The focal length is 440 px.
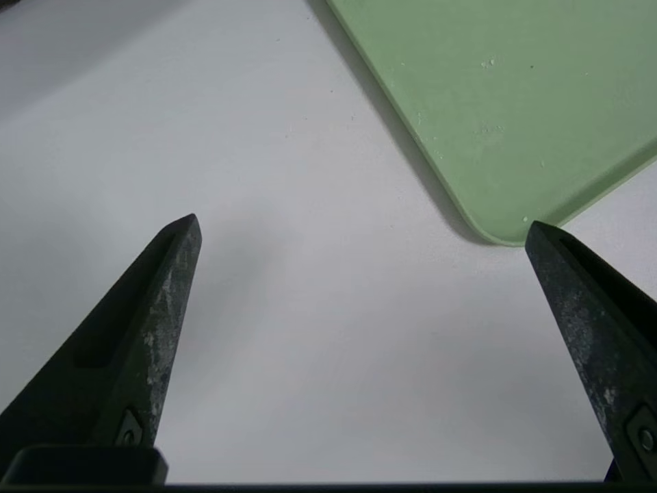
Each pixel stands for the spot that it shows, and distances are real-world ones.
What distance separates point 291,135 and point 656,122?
0.741 ft

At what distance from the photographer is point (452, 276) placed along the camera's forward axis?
26.4 cm

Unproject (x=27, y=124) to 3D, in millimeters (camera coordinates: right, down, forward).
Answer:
(-166, -67, 242)

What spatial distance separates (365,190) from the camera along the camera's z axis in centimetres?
25.9

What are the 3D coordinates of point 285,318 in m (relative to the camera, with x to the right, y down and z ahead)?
(-0.025, 0.041, 0.255)

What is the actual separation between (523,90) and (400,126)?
78 mm

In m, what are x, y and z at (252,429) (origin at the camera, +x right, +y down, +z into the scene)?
(-0.044, 0.106, 0.254)

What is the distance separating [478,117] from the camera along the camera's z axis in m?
0.261

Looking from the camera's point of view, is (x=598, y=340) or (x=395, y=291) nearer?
(x=598, y=340)

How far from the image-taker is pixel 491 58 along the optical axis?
262 millimetres

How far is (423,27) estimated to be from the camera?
0.258 metres

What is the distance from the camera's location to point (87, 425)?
0.065 metres

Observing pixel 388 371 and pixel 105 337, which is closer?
pixel 105 337

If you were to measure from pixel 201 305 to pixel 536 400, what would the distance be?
210mm

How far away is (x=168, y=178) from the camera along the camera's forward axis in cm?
24.9

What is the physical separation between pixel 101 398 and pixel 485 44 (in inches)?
10.75

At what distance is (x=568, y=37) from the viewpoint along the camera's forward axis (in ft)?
0.872

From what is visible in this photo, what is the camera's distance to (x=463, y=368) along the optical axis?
265mm

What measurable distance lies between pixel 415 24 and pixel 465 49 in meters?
0.033

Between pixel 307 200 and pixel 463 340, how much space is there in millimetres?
125
